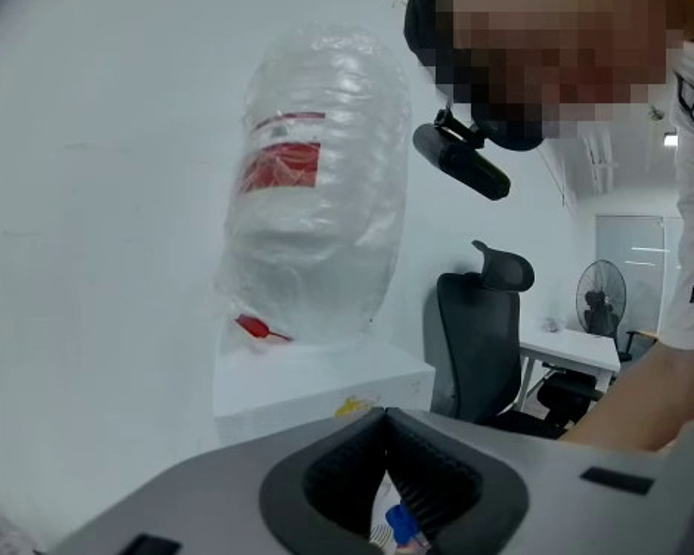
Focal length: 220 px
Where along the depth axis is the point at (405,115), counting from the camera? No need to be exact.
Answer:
268 mm.
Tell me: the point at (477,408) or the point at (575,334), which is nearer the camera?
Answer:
The point at (477,408).
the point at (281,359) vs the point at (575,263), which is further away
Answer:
The point at (575,263).
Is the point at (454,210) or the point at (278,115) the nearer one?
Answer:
The point at (278,115).
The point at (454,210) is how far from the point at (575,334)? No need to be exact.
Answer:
1276 mm.
